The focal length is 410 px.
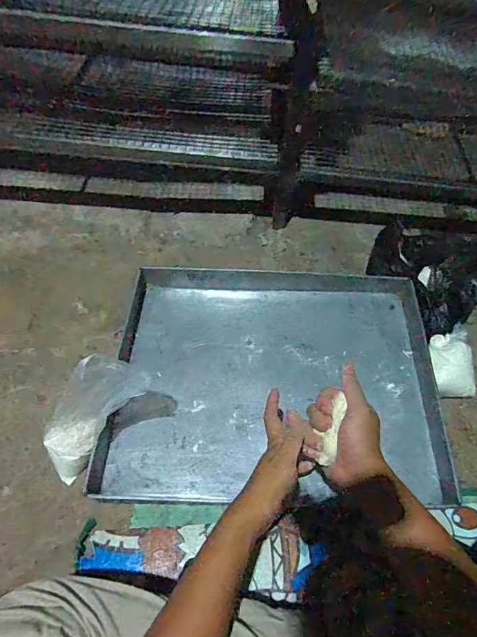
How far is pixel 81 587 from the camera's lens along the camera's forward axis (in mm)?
403

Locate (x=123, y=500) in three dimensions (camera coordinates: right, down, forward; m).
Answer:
(-0.165, 0.262, 0.573)

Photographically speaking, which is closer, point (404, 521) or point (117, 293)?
point (404, 521)

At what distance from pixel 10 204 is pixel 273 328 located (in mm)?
679

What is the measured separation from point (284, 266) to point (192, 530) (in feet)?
1.781

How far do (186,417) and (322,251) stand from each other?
1.546 feet

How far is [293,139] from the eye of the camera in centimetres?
94.9

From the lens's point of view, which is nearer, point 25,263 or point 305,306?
point 305,306

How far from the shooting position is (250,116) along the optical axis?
0.970 meters

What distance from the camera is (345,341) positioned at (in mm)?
734

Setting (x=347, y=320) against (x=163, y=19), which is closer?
(x=347, y=320)

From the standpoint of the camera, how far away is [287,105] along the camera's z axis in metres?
0.927

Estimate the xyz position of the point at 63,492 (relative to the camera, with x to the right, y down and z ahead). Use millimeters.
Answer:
(-254, 256, 591)

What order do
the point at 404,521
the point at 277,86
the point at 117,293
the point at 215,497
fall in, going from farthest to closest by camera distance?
the point at 277,86
the point at 117,293
the point at 215,497
the point at 404,521

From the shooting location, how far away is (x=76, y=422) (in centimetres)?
57.0

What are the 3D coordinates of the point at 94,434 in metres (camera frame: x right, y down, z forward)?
(-0.203, 0.165, 0.575)

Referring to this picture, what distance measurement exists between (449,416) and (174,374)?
0.476 metres

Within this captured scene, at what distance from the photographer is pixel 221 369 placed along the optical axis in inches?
27.90

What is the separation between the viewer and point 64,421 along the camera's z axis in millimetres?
566

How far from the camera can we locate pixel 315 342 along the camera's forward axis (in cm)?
73.9

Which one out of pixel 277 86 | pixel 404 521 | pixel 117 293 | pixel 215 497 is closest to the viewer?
pixel 404 521

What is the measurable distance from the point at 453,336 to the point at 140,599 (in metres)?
0.634

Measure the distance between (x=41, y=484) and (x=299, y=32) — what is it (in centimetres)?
94.9
